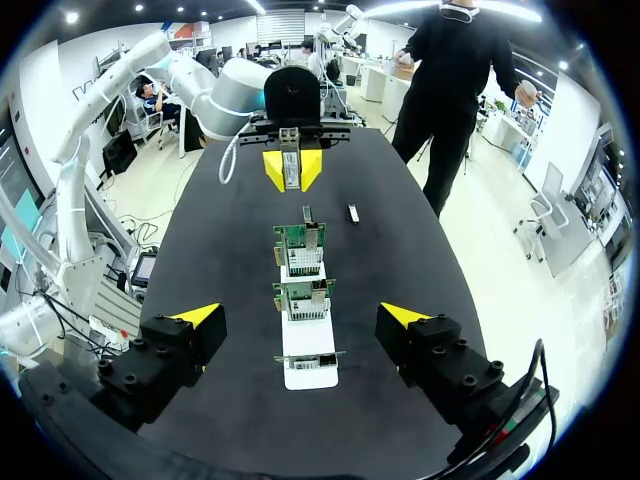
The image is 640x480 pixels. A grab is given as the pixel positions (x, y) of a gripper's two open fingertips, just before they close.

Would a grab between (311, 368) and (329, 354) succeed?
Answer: No

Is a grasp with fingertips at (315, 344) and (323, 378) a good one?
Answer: Yes

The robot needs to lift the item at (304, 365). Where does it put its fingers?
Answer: [[306, 348], [309, 375]]

